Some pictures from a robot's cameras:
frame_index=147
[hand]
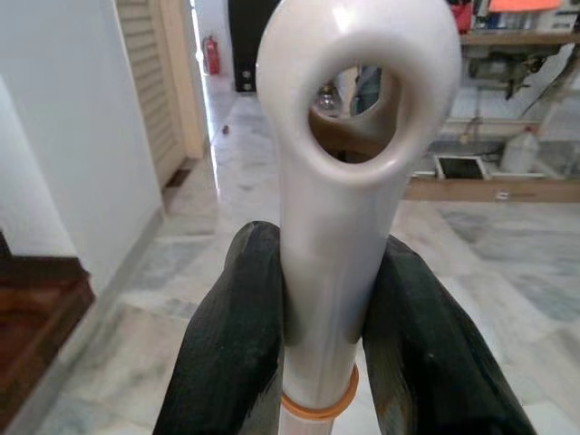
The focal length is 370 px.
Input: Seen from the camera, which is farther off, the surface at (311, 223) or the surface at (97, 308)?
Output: the surface at (97, 308)
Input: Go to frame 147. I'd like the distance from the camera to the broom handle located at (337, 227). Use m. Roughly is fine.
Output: 0.06 m
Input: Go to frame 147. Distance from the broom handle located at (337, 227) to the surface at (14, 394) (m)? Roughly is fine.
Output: 1.03 m
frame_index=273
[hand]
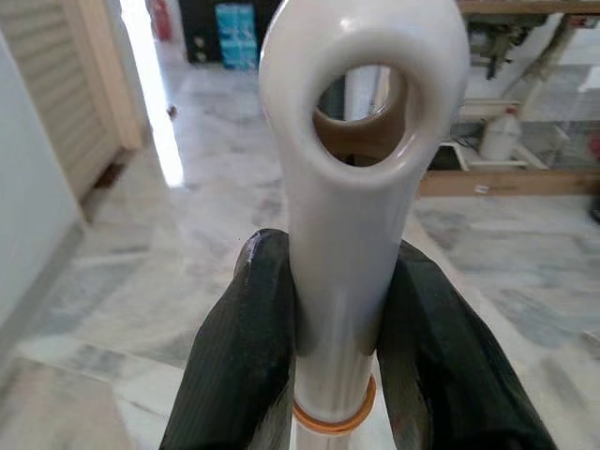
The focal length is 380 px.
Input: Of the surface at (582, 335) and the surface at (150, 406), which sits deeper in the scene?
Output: the surface at (582, 335)
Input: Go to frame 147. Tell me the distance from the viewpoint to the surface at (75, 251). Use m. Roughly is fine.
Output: 0.99 m
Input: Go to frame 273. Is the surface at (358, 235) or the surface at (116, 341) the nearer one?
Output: the surface at (358, 235)
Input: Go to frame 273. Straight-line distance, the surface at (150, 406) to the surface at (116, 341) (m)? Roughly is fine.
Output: 0.22 m
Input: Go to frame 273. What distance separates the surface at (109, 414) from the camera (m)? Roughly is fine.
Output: 0.87 m
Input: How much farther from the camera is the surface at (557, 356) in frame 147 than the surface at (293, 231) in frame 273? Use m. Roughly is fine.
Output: 0.94 m
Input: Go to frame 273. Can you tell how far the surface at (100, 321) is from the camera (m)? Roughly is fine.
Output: 1.06 m
